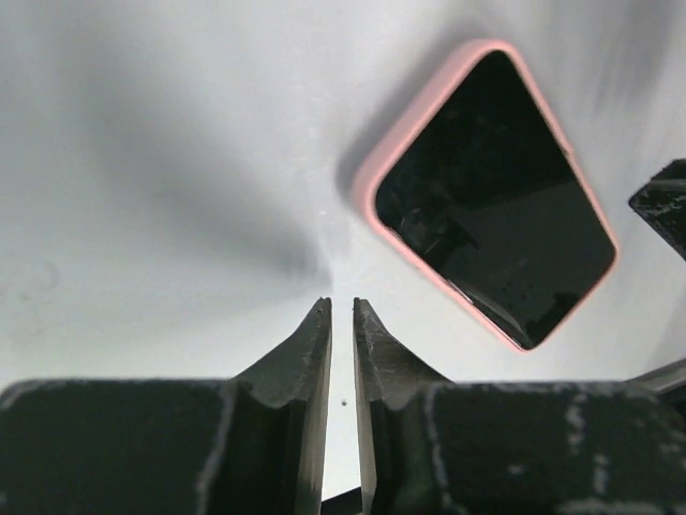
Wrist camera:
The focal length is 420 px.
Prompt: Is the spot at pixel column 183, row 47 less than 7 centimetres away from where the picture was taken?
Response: no

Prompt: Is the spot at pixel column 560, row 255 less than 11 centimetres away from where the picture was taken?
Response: no

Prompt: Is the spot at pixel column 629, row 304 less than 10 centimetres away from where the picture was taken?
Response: no

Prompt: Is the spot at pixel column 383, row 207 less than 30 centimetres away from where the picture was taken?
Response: yes

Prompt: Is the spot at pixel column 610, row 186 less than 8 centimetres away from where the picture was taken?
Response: no

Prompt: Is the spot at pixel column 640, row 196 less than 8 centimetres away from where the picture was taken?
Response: no

